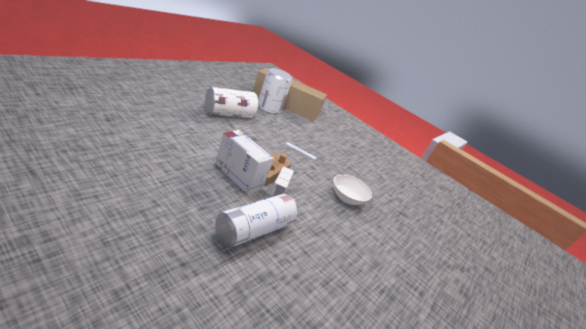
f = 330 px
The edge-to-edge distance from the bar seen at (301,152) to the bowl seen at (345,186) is 9.1cm.
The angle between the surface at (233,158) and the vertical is 0 deg.
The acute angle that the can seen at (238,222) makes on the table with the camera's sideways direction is 42 deg.
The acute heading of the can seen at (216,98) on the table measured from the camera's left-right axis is 28 deg.
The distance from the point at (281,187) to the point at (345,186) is 19.5cm.
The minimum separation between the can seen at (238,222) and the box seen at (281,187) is 2.2cm.
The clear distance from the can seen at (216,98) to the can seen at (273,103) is 5.2cm.
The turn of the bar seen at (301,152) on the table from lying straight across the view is 24 deg.
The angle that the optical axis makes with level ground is 30 deg.
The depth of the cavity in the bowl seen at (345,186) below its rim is 2.1cm.
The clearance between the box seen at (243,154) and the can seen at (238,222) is 5.1cm.
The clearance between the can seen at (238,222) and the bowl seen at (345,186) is 14.7cm.
